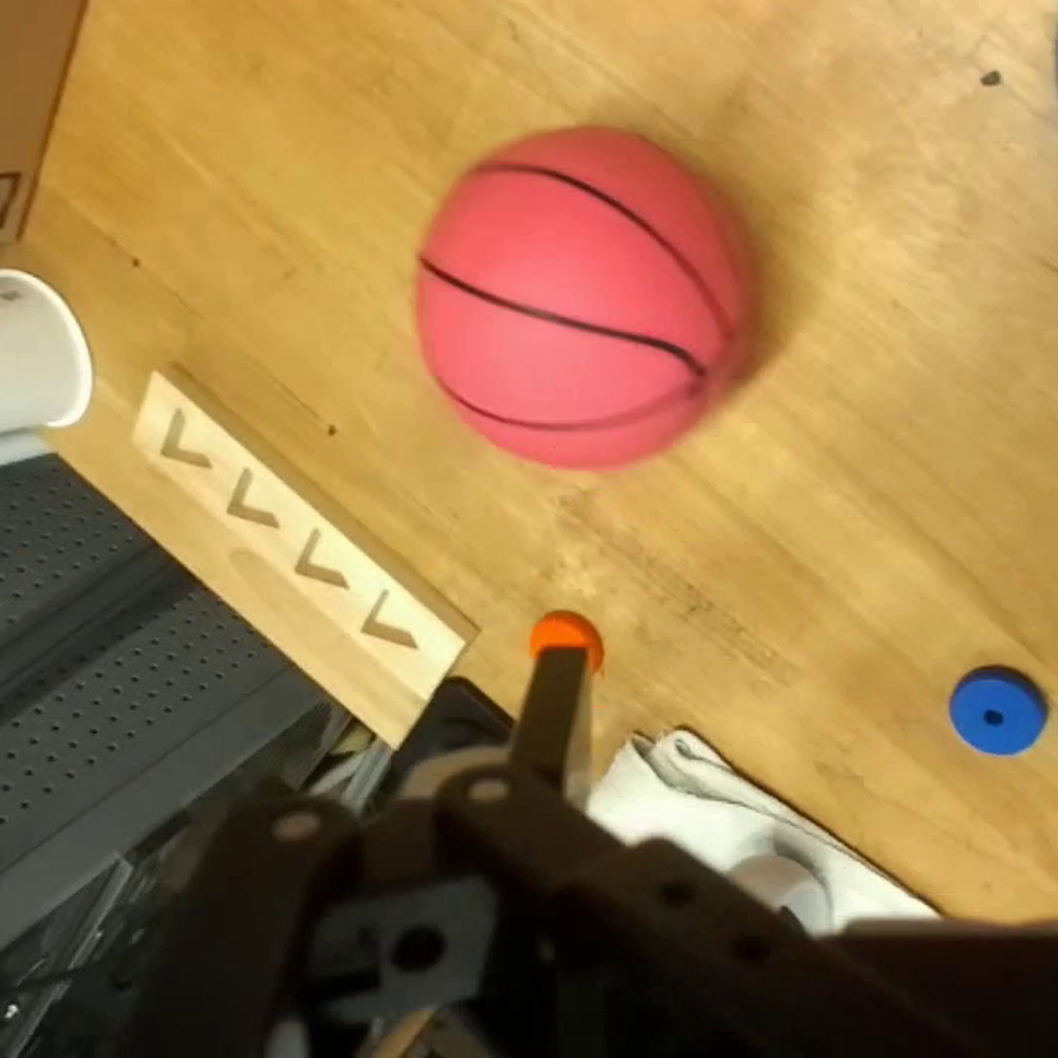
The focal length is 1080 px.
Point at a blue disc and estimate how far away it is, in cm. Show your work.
Position in the image: (997, 709)
Edge pixels: (960, 682), (1037, 740)
Size in pixels = sqrt((1037 - 960)^2 + (740 - 682)^2) = 96 px
Actual size ≈ 3.9 cm
Depth = focal length * actual size / size in pixels = 1080 * 3.9 / 96 = 43.9 cm
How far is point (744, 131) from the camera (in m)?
0.401
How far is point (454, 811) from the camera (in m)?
0.111
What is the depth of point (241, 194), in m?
0.500
